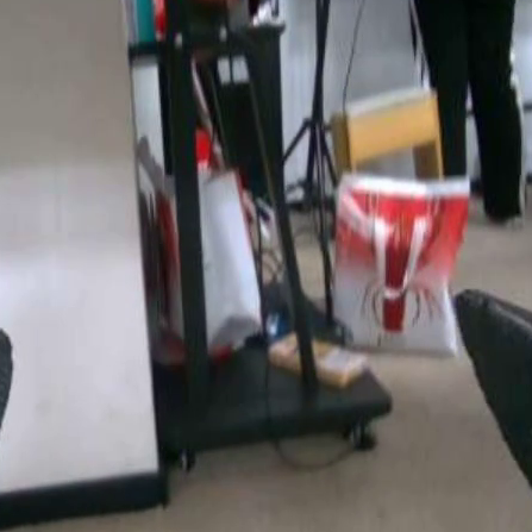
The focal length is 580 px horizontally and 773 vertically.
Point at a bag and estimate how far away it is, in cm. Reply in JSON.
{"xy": [398, 227], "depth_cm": 131.5}
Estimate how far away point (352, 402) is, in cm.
102.4
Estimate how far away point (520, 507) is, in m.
0.872
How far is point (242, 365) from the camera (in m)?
1.179
